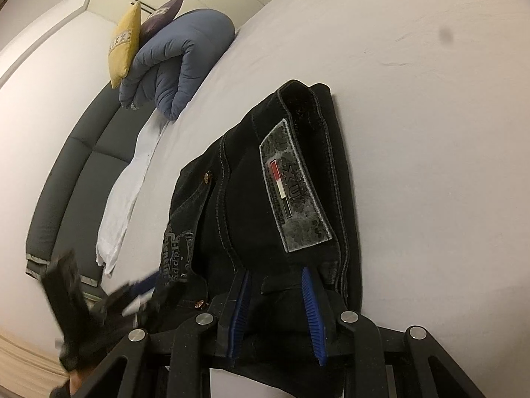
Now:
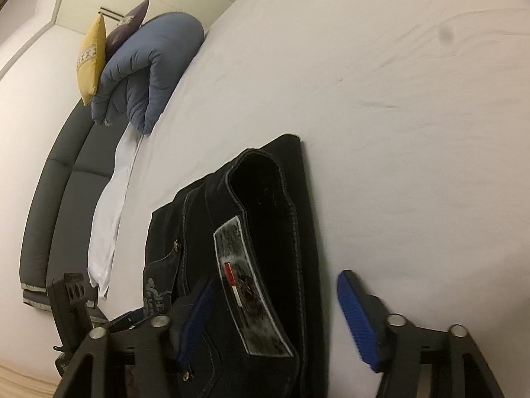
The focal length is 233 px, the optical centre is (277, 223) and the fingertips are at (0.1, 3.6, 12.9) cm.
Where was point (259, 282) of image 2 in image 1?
[303, 168]
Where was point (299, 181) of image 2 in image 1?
[330, 114]
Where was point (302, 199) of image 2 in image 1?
[333, 125]
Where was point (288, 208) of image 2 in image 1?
[321, 124]
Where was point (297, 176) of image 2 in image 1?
[329, 110]
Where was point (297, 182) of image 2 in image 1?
[329, 113]
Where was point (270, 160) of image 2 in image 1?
[308, 91]
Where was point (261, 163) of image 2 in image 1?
[300, 93]
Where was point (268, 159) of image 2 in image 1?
[306, 89]
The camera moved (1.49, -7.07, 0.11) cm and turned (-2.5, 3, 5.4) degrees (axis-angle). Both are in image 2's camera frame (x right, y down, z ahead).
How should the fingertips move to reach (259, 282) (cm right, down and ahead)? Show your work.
Same point in image 1: (303, 168)
Lens distortion: small
With the camera's turn undone = (303, 168) rotated by (2.5, -3, -5.4) degrees = (285, 156)
Parallax in y = 156 - 282 = -126 px
Pixels from centre = 156 - 223 = -67 px
Depth = (focal length * move down - pixels from centre * move ahead) / parallax = (233 * (-7.07) - (-67) * 0.11) / (-126) = (-1647.31 - (-7.37)) / (-126) = -1639.94 / (-126) = 13.0 cm
Right of the camera = (x - centre x) * depth / focal length = (259 - 277) * 13.0 / 233 = -1.0 cm
Down from the camera = (y - centre y) * depth / focal length = (282 - 223) * 13.0 / 233 = 3.3 cm
From the fingertips = (right, down, depth) - fingertips = (-1.0, 3.3, 13.0) - (0.1, 3.6, 12.9) = (-1.1, -0.3, 0.1) cm
Would the fingertips close on that exact spot? yes
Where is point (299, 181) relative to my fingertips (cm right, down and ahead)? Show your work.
Same point in image 1: (330, 114)
Lens distortion: too large to triangulate
Estimated depth ~ 16.7 cm
Right of the camera = (x - centre x) * depth / focal length = (299 - 277) * 16.7 / 233 = 1.6 cm
Down from the camera = (y - centre y) * depth / focal length = (181 - 223) * 16.7 / 233 = -3.0 cm
From the fingertips = (right, down, depth) - fingertips = (1.6, -3.0, 16.7) - (0.1, 3.6, 12.9) = (1.5, -6.6, 3.8) cm
Would the fingertips close on that exact spot? no
